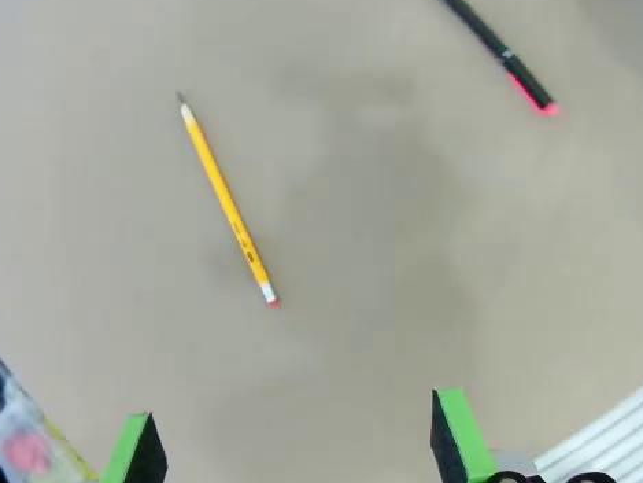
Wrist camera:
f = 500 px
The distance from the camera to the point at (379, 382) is 36 cm.
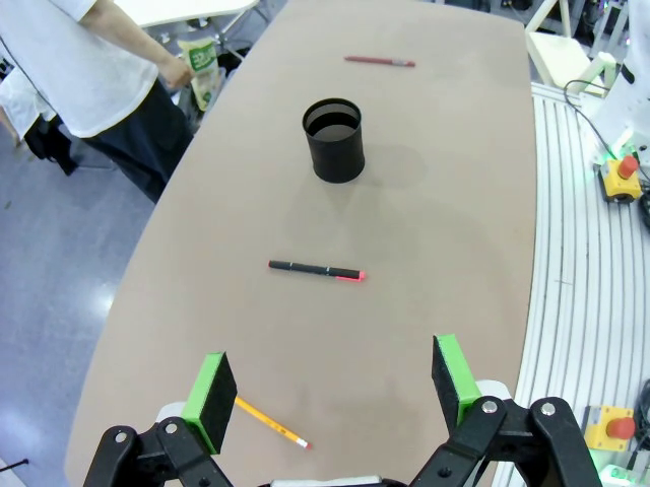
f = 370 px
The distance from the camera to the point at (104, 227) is 179 cm.
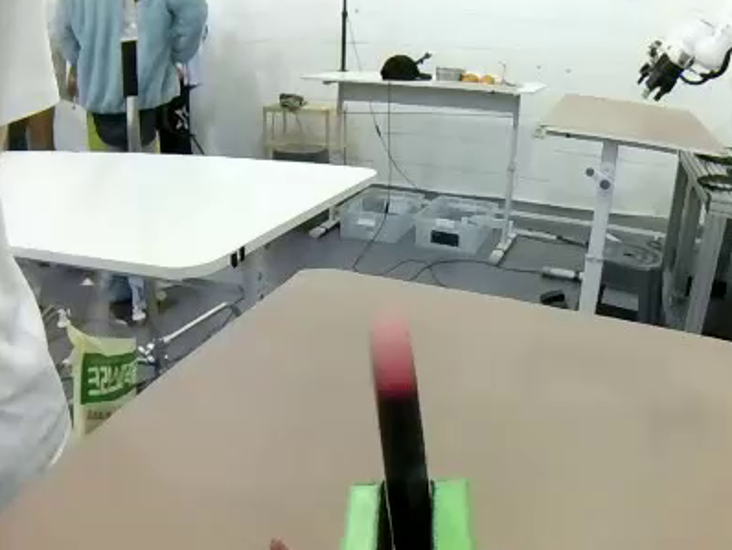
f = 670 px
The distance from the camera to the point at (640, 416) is 49 cm.
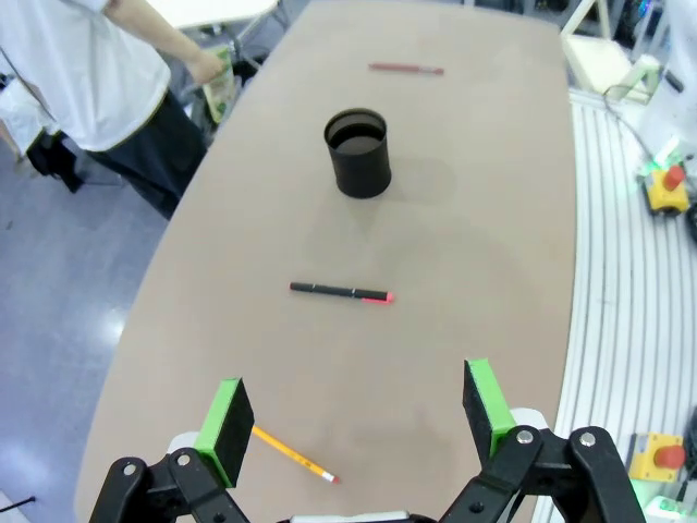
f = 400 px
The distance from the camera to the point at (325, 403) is 45 cm.
